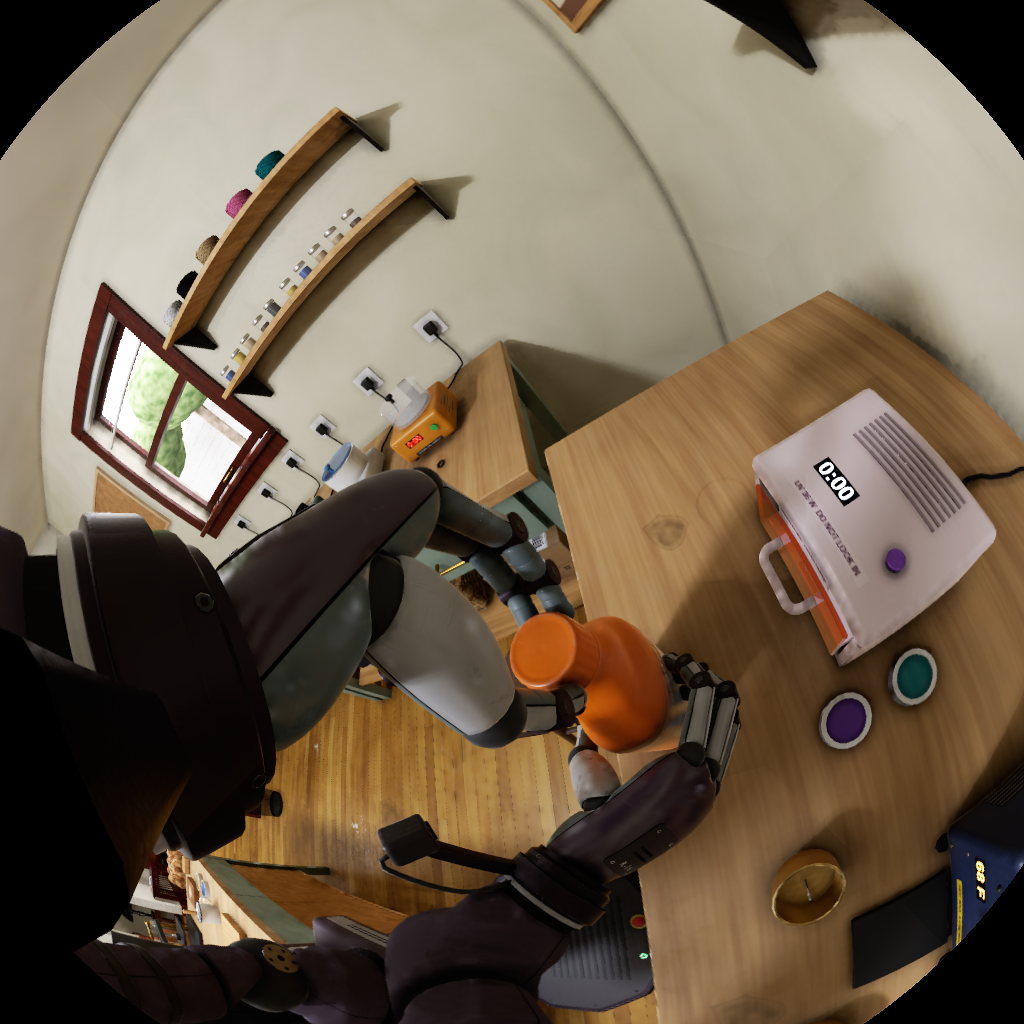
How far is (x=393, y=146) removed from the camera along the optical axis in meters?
0.642

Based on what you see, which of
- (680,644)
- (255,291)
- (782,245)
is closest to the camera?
(680,644)

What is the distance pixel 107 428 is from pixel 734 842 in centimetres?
263.1

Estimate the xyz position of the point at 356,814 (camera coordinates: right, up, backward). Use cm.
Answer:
(-83.9, -163.2, -143.3)

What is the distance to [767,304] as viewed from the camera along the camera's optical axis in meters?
0.737

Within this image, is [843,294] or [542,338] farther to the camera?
[542,338]

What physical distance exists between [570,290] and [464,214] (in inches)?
16.21

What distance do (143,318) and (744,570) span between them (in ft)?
6.122

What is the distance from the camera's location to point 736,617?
33.1cm

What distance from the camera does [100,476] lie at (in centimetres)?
117.5

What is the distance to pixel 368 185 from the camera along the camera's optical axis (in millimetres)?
719

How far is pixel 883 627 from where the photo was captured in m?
0.163

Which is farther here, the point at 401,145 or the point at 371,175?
the point at 371,175

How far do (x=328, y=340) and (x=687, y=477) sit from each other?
1.165m

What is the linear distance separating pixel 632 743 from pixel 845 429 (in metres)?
0.328

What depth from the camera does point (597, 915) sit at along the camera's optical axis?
4.35 inches

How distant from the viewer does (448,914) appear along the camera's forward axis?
0.117 m

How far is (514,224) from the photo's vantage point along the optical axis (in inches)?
34.29

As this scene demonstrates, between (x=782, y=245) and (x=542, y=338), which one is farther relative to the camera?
(x=542, y=338)

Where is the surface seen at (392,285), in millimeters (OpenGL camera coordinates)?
(-367, 696, -967)

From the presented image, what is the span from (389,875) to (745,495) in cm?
209.0

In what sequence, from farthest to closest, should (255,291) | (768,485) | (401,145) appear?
(255,291) > (401,145) > (768,485)

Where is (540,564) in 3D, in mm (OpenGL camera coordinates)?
(14, -25, -179)
